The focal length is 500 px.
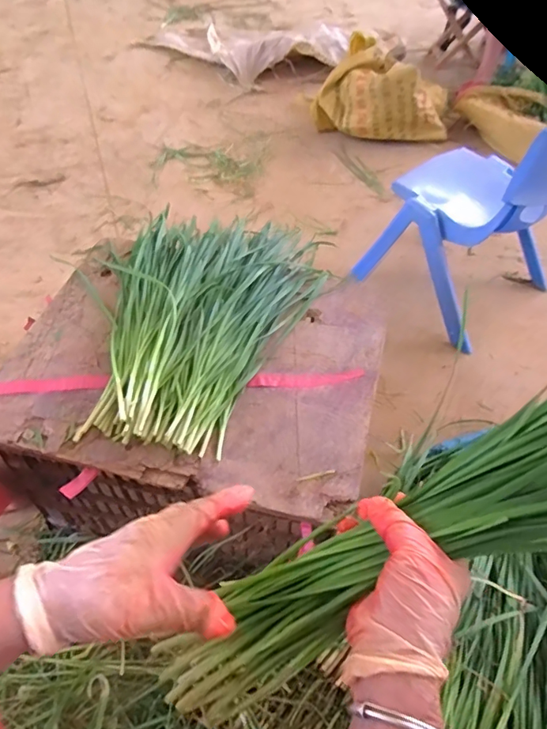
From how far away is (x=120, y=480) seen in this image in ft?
2.123

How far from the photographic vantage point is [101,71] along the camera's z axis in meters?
2.014

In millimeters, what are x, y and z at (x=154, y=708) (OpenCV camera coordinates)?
(-149, 431, 625)

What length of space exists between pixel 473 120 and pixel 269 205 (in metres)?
0.832

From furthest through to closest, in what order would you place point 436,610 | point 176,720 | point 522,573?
point 522,573 → point 176,720 → point 436,610

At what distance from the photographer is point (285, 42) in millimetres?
1955

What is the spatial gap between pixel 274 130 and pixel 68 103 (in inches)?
29.83

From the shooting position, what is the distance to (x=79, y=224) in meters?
1.338

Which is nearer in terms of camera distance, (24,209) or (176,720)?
(176,720)

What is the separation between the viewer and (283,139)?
1687 millimetres

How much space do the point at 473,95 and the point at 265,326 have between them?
1.540 m

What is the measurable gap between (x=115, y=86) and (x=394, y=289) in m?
1.426

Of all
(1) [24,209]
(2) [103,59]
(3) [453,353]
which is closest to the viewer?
(3) [453,353]

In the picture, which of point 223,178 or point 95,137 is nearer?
point 223,178

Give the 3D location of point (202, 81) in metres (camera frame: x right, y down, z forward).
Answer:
(-0.280, -1.120, 1.981)

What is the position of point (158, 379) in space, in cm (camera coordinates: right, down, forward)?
(-13.7, 1.8, 59.5)

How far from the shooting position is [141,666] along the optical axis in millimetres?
643

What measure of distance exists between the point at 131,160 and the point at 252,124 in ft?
1.517

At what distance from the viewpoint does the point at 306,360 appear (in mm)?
676

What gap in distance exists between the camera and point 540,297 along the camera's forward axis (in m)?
1.214

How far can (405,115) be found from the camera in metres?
1.591

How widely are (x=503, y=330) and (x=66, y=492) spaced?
98.3 cm

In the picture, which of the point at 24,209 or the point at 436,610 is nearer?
the point at 436,610
